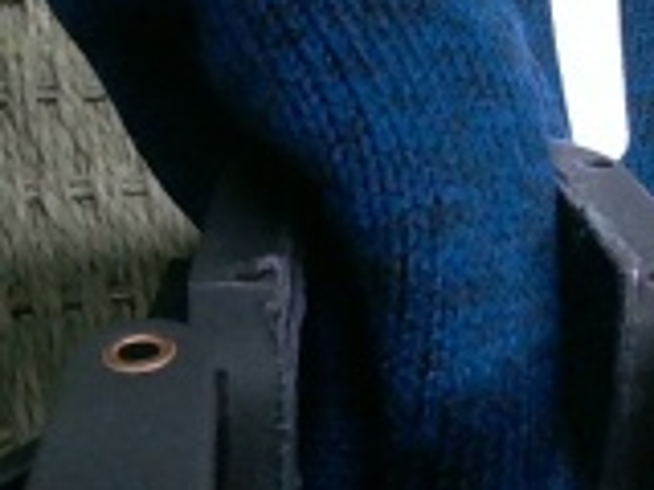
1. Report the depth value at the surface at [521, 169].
0.083 metres
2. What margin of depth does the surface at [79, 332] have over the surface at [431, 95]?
0.115 metres
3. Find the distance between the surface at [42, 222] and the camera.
0.199 metres
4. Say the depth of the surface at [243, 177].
0.092 metres
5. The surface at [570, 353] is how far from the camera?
0.083 metres
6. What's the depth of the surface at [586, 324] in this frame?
0.080 metres
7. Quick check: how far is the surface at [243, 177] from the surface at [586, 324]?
0.037 metres
